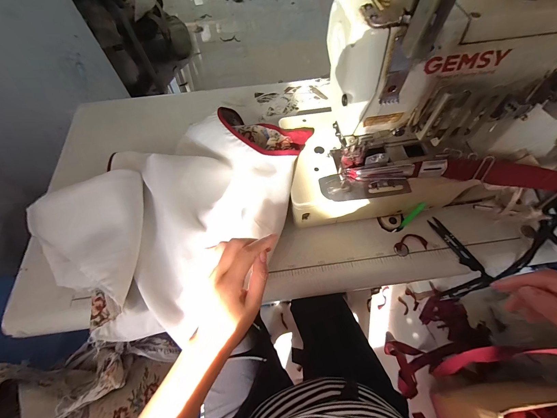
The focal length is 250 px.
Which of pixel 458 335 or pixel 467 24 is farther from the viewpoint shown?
pixel 458 335

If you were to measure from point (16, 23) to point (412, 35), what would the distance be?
122.4 cm

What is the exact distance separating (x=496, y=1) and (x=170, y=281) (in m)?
0.492

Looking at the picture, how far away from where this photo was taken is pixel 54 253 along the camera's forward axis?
40.5 cm

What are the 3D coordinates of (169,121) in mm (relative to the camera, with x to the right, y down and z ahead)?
(-267, -214, 609)

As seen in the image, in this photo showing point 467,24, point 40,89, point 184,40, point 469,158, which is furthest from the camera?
point 184,40

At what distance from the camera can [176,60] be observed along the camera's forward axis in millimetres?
1924

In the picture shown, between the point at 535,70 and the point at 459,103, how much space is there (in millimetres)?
88

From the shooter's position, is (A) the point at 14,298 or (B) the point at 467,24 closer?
(B) the point at 467,24

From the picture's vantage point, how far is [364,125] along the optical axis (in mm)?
294

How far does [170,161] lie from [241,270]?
270mm

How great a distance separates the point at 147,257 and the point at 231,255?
20.5cm

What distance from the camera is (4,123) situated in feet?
3.048

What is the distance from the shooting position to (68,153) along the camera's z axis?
1.745ft

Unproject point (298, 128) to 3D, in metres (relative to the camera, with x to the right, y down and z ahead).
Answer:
(0.035, -0.143, 0.442)

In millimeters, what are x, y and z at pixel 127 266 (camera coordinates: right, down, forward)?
(-231, 89, 382)

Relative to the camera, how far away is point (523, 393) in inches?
32.96

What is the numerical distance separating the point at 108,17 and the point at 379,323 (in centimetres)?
192.7

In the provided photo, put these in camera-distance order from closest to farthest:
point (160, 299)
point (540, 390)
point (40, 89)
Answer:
point (160, 299)
point (540, 390)
point (40, 89)

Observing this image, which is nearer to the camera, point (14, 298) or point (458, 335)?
point (14, 298)

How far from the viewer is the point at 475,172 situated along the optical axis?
34.9 cm

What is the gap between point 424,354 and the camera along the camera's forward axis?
3.160ft

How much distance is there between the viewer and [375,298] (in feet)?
3.533
